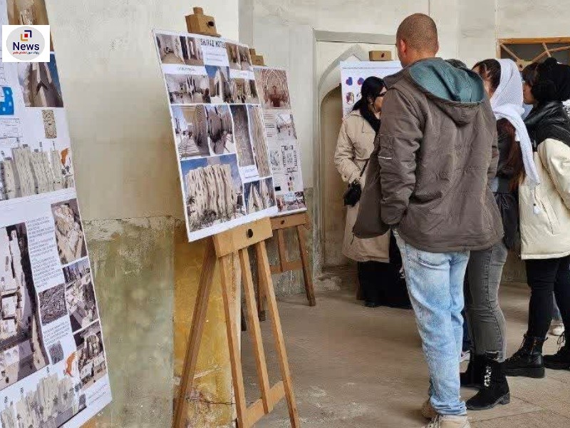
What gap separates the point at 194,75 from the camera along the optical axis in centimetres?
289

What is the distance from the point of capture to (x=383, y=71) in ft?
20.3

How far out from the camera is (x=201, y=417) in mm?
3356

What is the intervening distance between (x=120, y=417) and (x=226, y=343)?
515 mm

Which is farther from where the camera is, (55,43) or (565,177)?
(565,177)

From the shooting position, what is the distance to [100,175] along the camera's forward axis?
3111 mm

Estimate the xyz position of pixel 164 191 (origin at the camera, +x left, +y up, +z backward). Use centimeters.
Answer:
(48, 9, -320)

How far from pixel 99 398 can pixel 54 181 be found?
2.14 ft

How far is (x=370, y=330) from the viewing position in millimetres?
5152

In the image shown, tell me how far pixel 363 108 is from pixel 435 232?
9.39 ft

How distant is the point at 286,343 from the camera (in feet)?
16.1

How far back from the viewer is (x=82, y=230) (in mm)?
2418

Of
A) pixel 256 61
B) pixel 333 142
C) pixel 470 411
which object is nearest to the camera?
pixel 470 411

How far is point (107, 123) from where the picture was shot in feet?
10.2

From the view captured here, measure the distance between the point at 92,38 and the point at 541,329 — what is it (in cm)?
258

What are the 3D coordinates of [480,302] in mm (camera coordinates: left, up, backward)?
(-881, -396, -3613)

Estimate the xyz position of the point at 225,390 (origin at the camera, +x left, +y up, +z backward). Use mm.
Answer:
(249, -739, -3381)

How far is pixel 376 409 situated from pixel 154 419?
3.44ft

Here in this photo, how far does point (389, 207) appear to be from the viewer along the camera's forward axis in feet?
10.1

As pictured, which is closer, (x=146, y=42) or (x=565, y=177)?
(x=146, y=42)

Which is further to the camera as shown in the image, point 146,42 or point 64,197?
point 146,42

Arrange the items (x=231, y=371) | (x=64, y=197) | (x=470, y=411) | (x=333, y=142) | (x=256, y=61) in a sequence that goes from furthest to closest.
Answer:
1. (x=333, y=142)
2. (x=256, y=61)
3. (x=470, y=411)
4. (x=231, y=371)
5. (x=64, y=197)

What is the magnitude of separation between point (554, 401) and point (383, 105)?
1.74m
